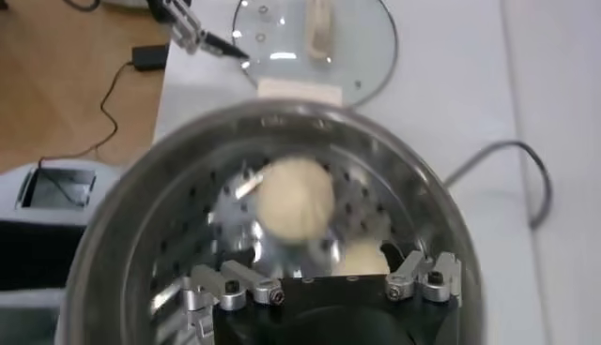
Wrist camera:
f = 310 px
Estimate the camera's range to the steamer near (122, 244).
=> Estimated at 0.262 m.
From the camera's point of view, which is nearer: the spot at pixel (379, 293) or the spot at pixel (487, 83)?
=> That would be the spot at pixel (379, 293).
How far off is the spot at pixel (514, 86) from whoever took this picture?
=> It's roughly 0.527 m from the lens.
Measure how much further back the spot at pixel (440, 21) is relative to the spot at pixel (310, 163).
=> 0.244 m more distance.
What's the depth to the spot at pixel (577, 289)?
=> The camera is 0.412 m from the spot at pixel (577, 289).
